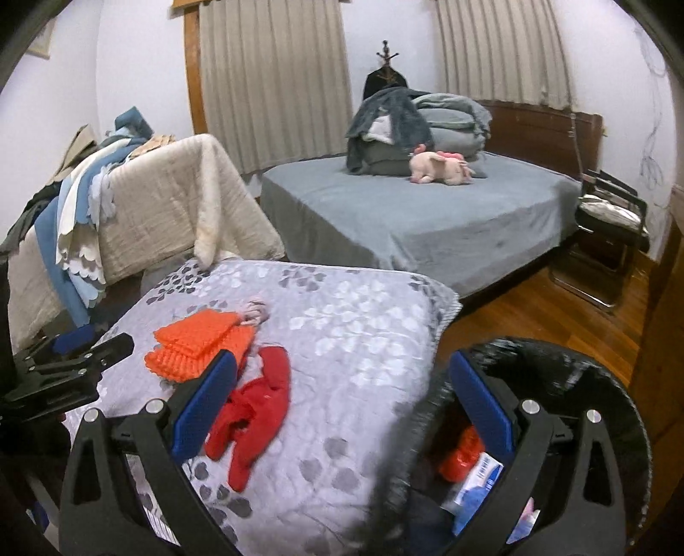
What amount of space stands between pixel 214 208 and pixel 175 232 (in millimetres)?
152

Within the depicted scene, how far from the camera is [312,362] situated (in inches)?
11.98

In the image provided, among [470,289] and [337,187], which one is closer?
[470,289]

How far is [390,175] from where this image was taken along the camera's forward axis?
4.614ft

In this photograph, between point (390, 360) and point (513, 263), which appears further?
point (513, 263)

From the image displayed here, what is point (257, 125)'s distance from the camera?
205.4cm

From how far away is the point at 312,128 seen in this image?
2301mm

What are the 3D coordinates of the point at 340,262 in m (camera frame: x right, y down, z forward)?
(-0.010, -0.060, 0.868)

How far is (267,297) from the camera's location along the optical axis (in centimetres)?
42.8

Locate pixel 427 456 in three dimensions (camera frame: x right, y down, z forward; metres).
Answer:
(0.072, 0.149, 0.178)

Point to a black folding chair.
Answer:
(611, 222)

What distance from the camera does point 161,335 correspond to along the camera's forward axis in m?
0.245

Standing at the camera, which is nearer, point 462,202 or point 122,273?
point 122,273

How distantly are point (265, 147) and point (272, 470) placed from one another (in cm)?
257.3

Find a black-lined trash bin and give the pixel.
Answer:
[598,385]

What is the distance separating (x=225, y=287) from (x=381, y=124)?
120.7 cm

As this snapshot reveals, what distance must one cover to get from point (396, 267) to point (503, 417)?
2.021 feet

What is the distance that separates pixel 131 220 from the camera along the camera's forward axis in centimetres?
46.5

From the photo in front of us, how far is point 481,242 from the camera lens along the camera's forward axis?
0.826 metres
